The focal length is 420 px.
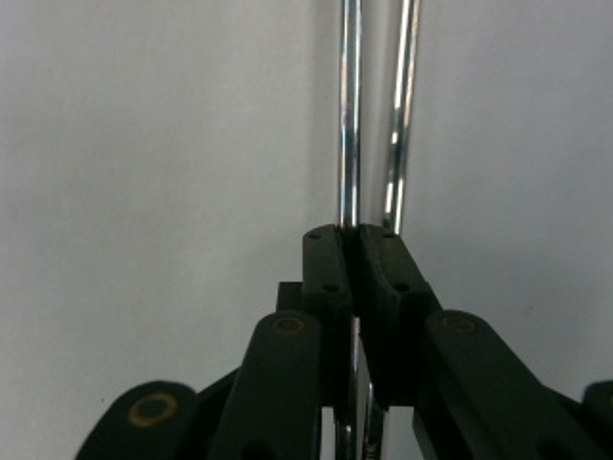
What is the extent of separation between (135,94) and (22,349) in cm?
8.6

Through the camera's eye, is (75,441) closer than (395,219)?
No

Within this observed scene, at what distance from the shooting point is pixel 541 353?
4.65 inches

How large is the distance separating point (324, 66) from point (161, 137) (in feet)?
0.155

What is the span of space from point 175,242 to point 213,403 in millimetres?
65

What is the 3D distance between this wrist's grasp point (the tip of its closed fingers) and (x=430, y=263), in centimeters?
2.3

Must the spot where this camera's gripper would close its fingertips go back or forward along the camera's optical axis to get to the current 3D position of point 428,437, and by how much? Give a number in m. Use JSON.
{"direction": "back", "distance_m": 0.045}

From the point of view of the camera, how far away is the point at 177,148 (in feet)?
0.371

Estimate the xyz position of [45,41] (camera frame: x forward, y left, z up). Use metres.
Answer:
(0.110, 0.069, 0.050)

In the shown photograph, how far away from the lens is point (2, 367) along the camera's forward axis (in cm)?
13.0

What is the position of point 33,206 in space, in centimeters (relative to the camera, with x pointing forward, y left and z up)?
(11.9, 7.8, 0.7)

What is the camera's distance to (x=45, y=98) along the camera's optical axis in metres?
0.113

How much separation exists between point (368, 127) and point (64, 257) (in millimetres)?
94

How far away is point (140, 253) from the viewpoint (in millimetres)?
120

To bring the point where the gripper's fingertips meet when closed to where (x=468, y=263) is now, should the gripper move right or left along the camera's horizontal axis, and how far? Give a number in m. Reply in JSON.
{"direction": "right", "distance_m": 0.033}

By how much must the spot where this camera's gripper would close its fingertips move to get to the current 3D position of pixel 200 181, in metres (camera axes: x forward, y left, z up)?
(0.001, 0.041, 0.021)

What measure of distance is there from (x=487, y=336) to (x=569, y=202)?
65 mm

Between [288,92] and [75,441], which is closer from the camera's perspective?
[288,92]

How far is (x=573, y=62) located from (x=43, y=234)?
151 mm

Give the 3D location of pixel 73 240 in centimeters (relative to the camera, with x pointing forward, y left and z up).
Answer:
(12.0, 6.7, -0.3)

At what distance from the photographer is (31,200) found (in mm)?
119

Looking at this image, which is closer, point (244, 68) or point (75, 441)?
point (244, 68)

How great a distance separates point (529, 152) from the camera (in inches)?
4.23

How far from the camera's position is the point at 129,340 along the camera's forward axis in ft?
0.411

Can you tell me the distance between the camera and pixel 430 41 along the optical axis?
0.104 m
